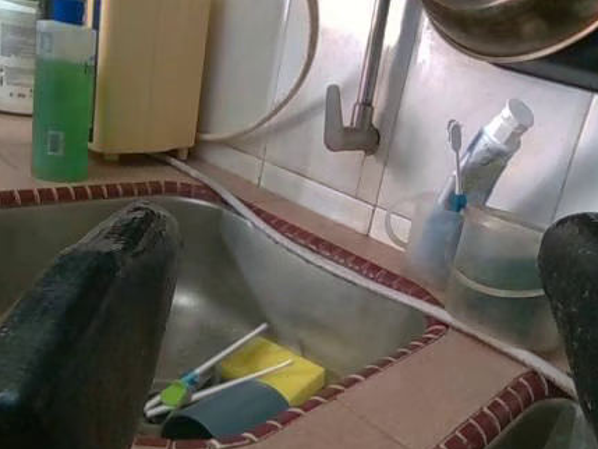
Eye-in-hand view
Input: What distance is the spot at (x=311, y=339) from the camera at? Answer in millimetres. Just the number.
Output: 602
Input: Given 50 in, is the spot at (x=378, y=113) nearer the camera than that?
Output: yes
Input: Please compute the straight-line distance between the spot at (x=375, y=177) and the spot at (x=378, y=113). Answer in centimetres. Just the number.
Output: 7
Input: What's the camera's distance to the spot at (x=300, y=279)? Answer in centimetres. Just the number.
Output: 60
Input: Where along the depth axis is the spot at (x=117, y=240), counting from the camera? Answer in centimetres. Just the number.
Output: 8
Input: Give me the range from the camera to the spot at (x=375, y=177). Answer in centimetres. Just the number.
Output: 64
